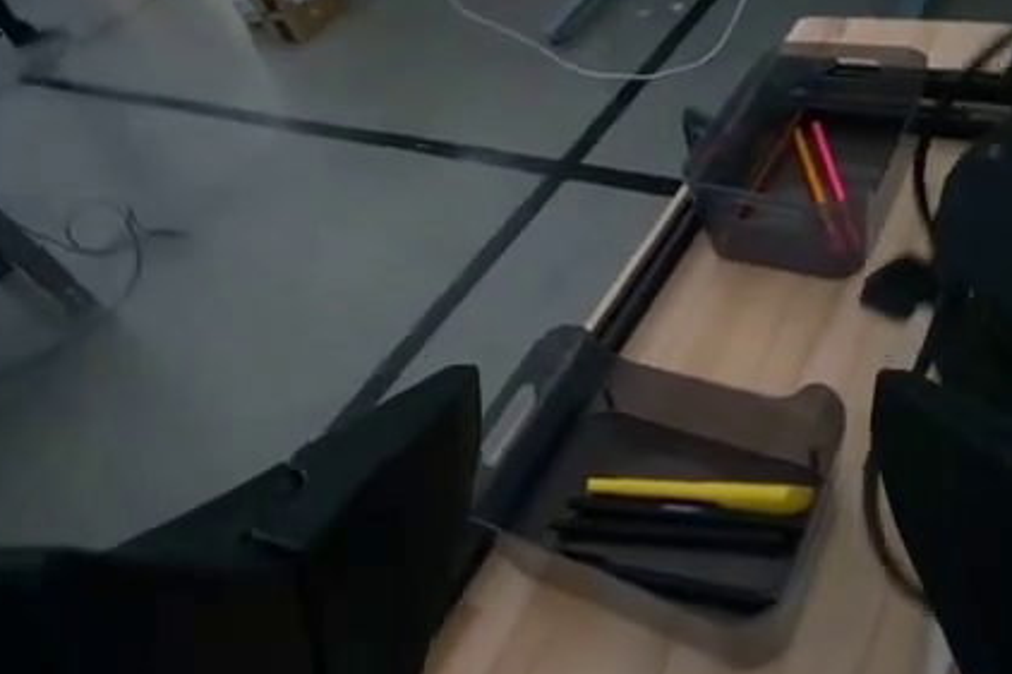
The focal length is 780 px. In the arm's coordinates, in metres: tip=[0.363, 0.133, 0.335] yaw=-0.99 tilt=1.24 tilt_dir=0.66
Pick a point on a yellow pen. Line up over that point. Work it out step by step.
Yellow pen: at (763, 497)
Going straight down, the gripper lands: below the image
Error right in the image ≈ 0.002 m
Error up in the image ≈ 0.193 m
Image right, in the arm's axes = (cos(yaw), sin(yaw)) = (cos(-0.99), sin(-0.99)) = (0.549, -0.836)
Image up, in the arm's axes = (-sin(yaw), cos(yaw)) = (0.836, 0.549)
Move = error right × image right + error up × image up = 0.002 × (0.549, -0.836) + 0.193 × (0.836, 0.549) = (0.162, 0.104) m
Target = tip + move = (0.363, 0.133) + (0.162, 0.104) = (0.525, 0.237) m
Length of the move = √(0.162² + 0.104²) = 0.193 m
Lined up before moving (within 0.02 m)? 0.193 ≥ 0.02, so no
